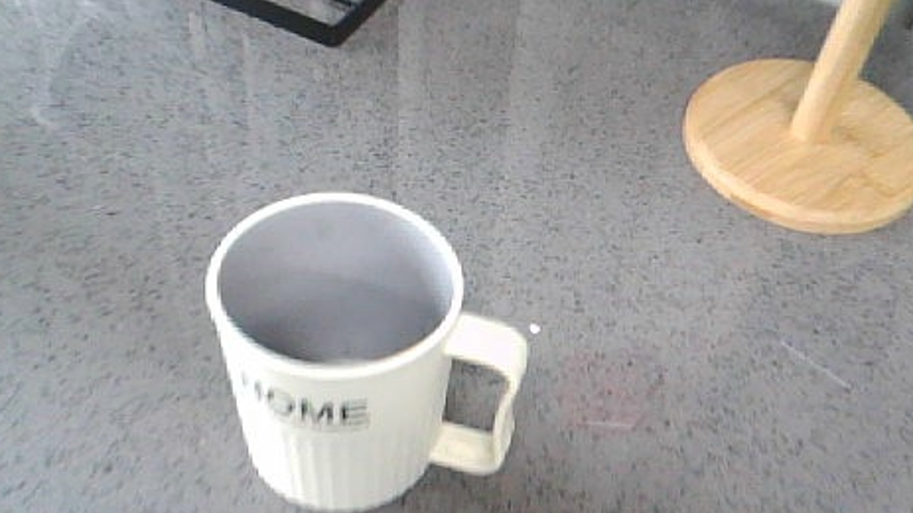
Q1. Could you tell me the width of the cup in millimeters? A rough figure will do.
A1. 83

